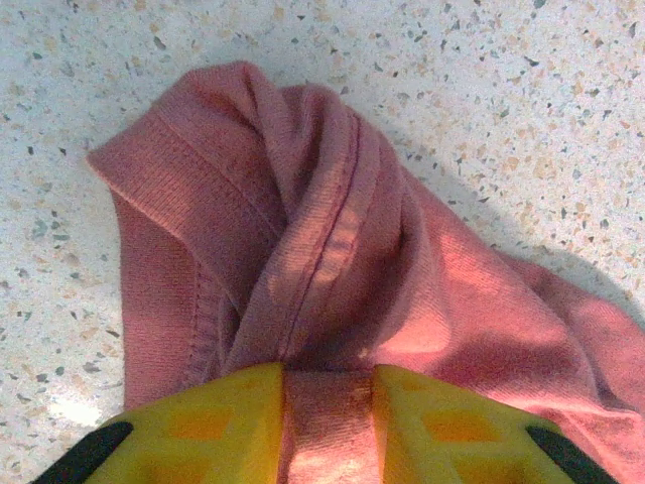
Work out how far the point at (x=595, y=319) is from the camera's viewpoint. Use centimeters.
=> About 12.3 centimeters
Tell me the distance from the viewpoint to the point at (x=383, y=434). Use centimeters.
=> About 8.1 centimeters
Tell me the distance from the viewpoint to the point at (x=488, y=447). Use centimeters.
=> About 5.8 centimeters
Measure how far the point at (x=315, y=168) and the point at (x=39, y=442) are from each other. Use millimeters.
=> About 106 millimeters
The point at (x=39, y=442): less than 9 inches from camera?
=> Yes
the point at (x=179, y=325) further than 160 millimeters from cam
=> No
